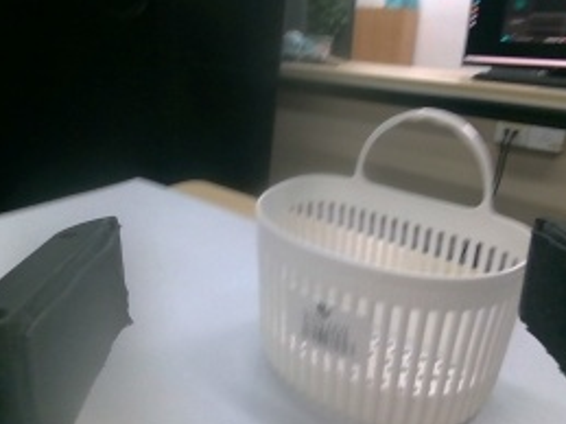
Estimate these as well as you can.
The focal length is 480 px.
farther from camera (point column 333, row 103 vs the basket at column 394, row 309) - Point column 333, row 103.
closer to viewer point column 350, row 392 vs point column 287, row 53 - Point column 350, row 392.
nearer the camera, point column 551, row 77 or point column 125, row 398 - Point column 125, row 398.
